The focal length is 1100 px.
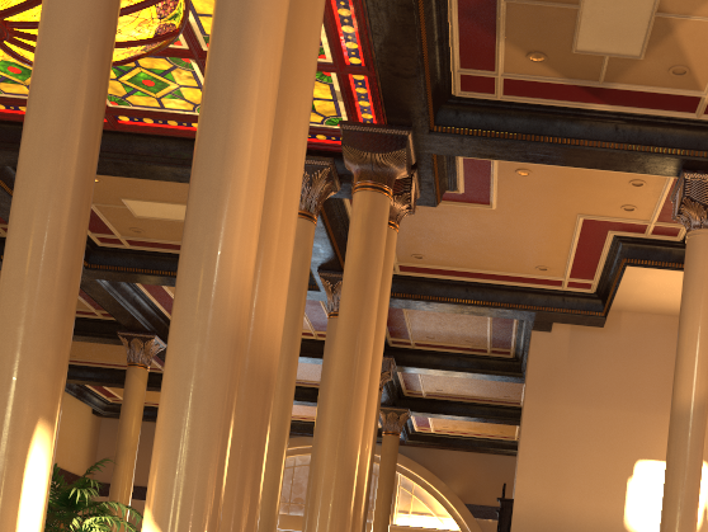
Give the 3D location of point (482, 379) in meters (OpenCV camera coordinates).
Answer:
(2.23, 1.91, 19.33)

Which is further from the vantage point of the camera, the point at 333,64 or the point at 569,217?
the point at 569,217

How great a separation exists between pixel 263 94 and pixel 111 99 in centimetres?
636

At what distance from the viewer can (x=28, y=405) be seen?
5308 mm

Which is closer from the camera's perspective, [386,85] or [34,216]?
[34,216]

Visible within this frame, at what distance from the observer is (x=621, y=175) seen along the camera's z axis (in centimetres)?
1165

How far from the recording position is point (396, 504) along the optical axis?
1043 inches

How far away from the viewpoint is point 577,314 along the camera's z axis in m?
15.2

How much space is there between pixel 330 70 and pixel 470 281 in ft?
18.1

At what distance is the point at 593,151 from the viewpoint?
34.6 feet

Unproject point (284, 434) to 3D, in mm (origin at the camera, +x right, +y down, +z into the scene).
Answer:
(-678, 1627, 10921)

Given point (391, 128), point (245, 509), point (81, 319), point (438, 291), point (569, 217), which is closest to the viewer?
point (245, 509)

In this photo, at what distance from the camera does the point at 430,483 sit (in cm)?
2643

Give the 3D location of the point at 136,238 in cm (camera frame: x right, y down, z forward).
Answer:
(-286, -30, 1562)

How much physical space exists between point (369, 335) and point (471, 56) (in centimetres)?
251

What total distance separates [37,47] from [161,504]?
7.57ft

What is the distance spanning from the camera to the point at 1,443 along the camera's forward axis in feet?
17.2

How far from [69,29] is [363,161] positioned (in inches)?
200

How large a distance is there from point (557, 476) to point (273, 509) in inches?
238

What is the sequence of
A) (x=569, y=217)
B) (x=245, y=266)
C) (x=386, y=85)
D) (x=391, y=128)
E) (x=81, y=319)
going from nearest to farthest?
1. (x=245, y=266)
2. (x=386, y=85)
3. (x=391, y=128)
4. (x=569, y=217)
5. (x=81, y=319)

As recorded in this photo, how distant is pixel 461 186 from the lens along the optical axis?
40.7ft

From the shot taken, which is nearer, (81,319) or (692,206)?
(692,206)

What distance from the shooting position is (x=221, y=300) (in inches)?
211
